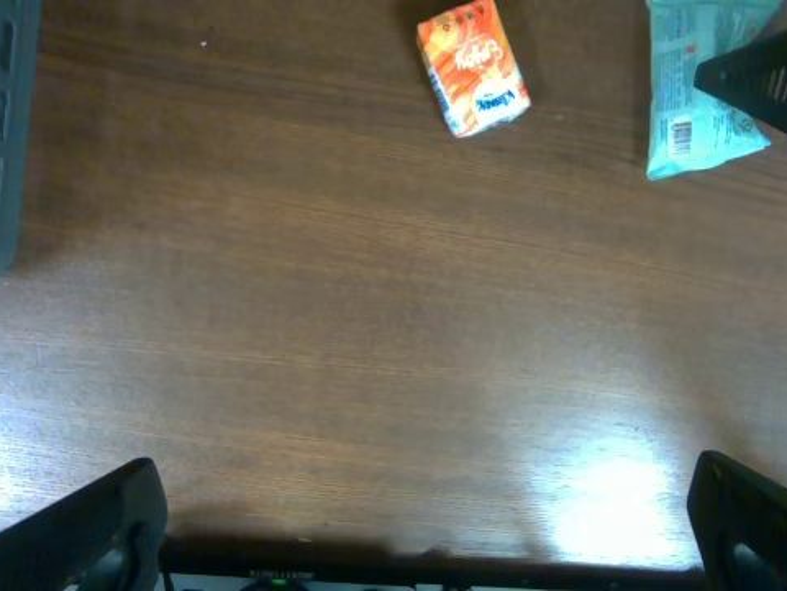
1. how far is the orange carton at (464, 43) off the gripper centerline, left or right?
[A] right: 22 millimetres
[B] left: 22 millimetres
A
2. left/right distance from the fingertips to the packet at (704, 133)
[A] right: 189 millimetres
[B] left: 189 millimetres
A
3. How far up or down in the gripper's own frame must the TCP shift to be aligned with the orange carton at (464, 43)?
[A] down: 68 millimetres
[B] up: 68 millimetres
B
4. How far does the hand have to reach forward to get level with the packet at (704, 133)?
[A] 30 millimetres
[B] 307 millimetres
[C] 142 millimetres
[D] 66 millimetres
B
